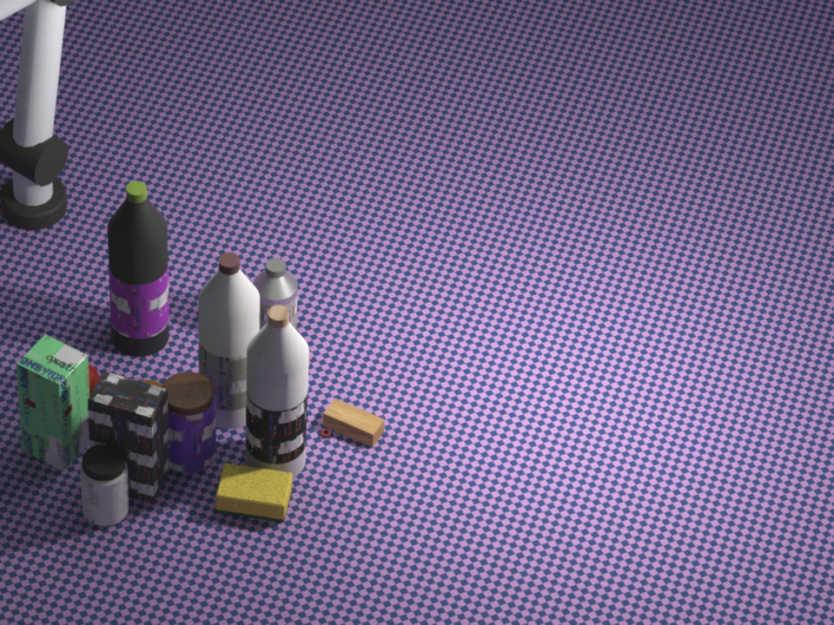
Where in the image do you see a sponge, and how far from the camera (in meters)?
(254, 492), 4.388 meters

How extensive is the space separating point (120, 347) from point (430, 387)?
472 mm

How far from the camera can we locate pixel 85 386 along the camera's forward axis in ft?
14.417

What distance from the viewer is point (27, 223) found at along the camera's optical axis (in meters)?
4.776

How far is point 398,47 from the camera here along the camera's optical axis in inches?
202.17

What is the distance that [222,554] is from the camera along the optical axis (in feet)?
14.288

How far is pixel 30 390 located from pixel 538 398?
77.0 cm

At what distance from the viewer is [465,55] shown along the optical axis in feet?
16.824

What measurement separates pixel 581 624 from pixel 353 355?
1.977 feet

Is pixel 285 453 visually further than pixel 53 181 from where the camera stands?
No

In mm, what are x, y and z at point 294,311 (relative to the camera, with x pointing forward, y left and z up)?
(4624, 185, 2)

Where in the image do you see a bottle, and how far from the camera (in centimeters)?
[277, 396], 432.0 centimeters

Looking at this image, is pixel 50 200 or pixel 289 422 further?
pixel 50 200

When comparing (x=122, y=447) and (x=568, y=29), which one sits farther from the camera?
(x=568, y=29)

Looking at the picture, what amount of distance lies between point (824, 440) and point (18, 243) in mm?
1284

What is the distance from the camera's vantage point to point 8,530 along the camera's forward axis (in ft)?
14.324

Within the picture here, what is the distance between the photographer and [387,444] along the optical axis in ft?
14.816

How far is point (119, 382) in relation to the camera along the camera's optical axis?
432.3 centimetres

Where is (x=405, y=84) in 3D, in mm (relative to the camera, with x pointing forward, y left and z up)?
(5071, 19, 379)
